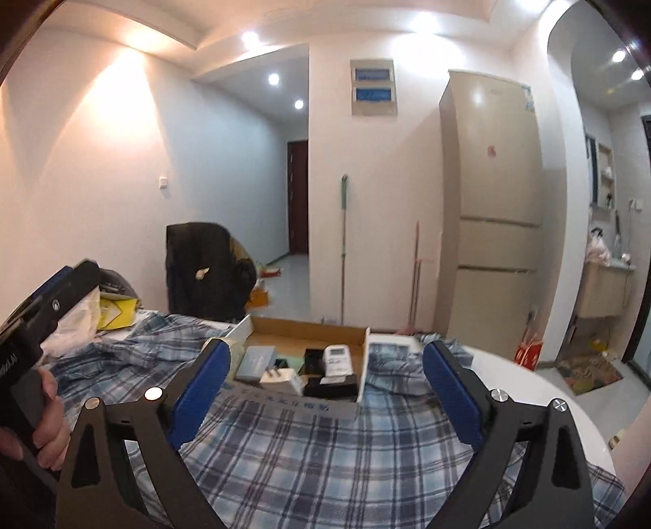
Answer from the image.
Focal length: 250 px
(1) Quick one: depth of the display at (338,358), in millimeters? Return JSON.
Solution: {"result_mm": 393}
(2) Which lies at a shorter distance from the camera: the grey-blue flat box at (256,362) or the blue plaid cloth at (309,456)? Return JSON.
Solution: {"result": "blue plaid cloth"}
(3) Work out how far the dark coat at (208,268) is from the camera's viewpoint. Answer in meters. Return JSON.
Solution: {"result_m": 1.491}
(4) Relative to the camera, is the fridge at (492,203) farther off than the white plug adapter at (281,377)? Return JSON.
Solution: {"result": true}
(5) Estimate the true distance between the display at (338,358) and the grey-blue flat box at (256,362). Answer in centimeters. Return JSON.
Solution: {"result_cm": 13.2}
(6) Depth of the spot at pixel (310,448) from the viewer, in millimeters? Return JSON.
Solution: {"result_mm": 243}
